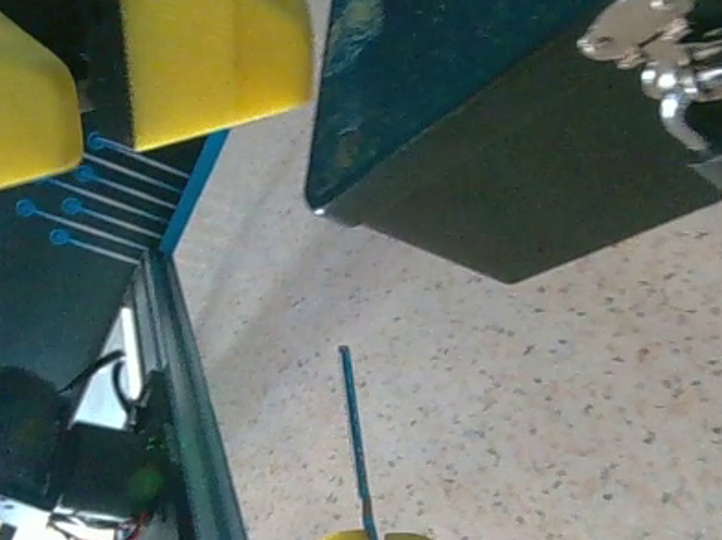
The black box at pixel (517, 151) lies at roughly 189 millimeters from the camera.
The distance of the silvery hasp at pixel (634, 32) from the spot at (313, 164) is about 116 millimeters.
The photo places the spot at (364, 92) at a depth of 222 millimeters.
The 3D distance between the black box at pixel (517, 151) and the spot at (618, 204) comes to 41 millimeters.
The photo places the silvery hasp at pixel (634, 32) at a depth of 145 millimeters.
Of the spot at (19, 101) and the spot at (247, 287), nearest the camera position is the spot at (19, 101).
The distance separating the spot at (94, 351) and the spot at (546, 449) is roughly 688 millimeters.
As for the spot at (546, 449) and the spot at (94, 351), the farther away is the spot at (94, 351).
